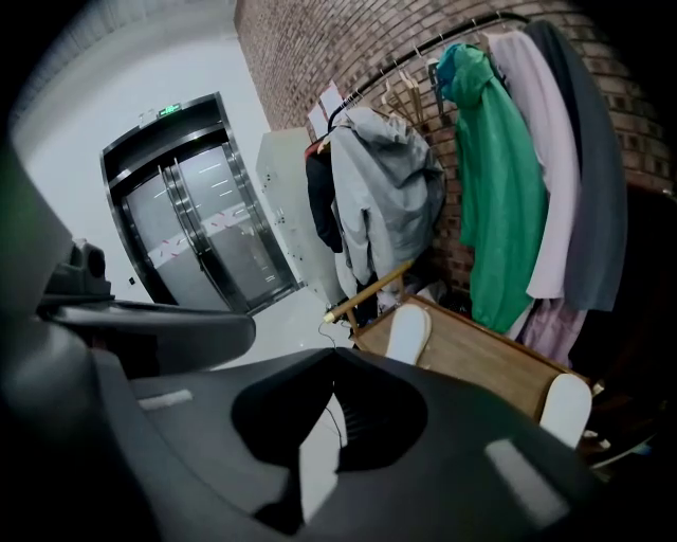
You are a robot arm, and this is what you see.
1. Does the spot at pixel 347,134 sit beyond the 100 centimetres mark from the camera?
No.
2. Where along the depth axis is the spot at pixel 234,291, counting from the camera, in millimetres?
2072 millimetres.
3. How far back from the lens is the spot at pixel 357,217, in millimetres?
526 millimetres.
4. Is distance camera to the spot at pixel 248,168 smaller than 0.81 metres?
No.
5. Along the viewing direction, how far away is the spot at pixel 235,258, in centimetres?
197.5 centimetres.
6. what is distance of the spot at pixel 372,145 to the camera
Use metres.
0.511 metres.
